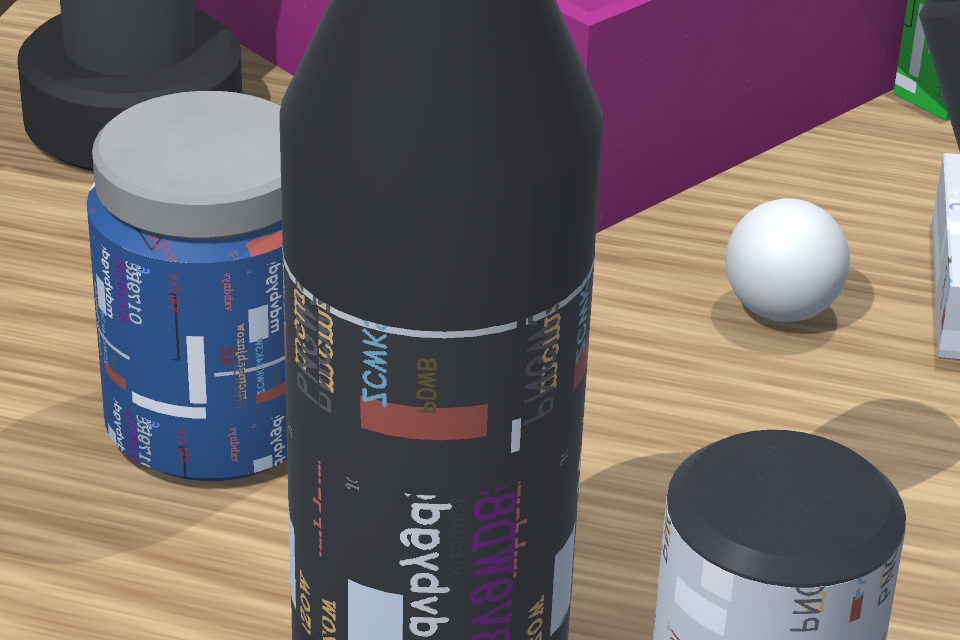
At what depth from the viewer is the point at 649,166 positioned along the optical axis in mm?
844

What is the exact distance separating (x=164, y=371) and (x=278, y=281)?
45 mm

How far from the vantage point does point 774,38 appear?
86.3cm

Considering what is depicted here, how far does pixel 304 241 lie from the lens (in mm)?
528

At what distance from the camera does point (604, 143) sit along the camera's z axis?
0.819 meters

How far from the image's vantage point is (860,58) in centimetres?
91.0

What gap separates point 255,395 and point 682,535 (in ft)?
0.744

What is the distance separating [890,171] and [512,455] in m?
0.377

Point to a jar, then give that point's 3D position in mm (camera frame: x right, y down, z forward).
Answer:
[191,284], at (-84, -10, 664)

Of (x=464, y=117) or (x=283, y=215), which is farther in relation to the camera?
(x=283, y=215)

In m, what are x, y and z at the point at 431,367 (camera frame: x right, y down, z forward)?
(-0.011, 0.011, 0.529)

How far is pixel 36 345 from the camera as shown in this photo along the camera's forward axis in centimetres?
77.1

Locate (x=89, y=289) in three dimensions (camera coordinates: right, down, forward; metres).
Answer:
(-0.137, -0.011, 0.800)

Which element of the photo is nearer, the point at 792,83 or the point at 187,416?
the point at 187,416

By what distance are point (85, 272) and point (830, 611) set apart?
39.3 cm

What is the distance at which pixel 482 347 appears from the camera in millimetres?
527

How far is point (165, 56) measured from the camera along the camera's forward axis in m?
0.858
